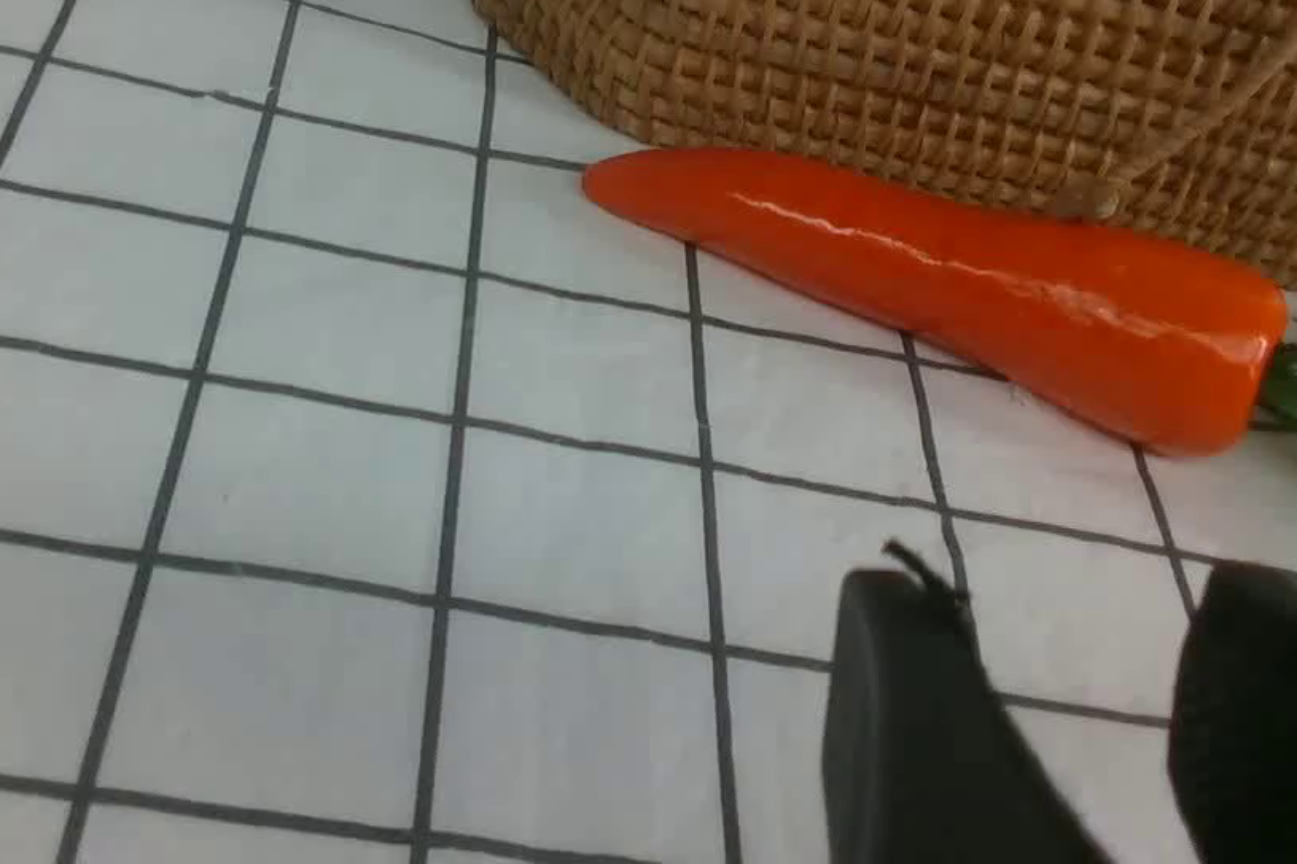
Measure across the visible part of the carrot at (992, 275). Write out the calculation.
Actual span: about 12.8 cm
Edges: (674, 149), (1261, 382)
Span in the image = sqrt((1261 - 674)^2 + (382 - 149)^2) = 632 px
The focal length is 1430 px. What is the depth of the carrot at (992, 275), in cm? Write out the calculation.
Depth = focal length * actual span / span in the image = 1430 * 12.8 / 632 = 29.0 cm
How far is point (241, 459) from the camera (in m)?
0.257
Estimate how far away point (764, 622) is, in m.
0.260
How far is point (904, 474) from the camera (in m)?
0.295
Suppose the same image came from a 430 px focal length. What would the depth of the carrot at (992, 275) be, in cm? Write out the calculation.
Depth = focal length * actual span / span in the image = 430 * 12.8 / 632 = 8.7 cm
